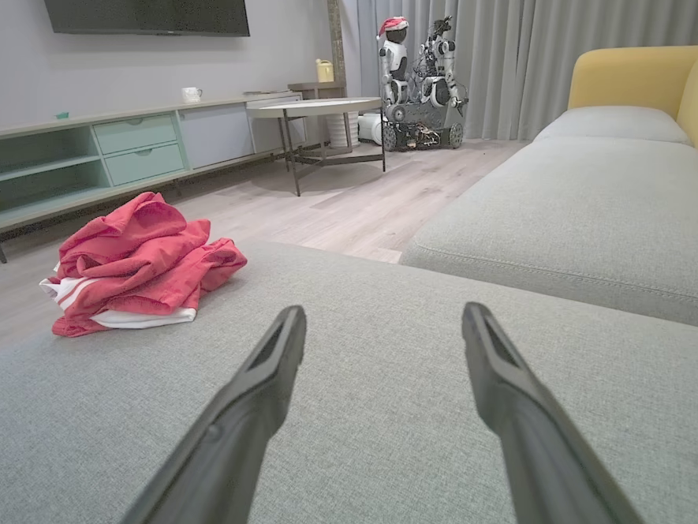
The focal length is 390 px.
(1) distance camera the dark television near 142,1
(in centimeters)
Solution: Looks like 222.3 cm.
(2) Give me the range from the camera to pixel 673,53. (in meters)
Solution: I'd say 2.030 m.
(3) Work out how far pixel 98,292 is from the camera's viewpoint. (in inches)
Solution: The camera is 15.5 in from pixel 98,292.
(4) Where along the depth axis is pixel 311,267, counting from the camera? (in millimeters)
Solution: I'd say 519 mm.
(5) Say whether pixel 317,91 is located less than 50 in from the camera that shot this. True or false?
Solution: False.
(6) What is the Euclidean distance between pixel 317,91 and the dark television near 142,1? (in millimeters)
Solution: My estimate is 1171 mm.
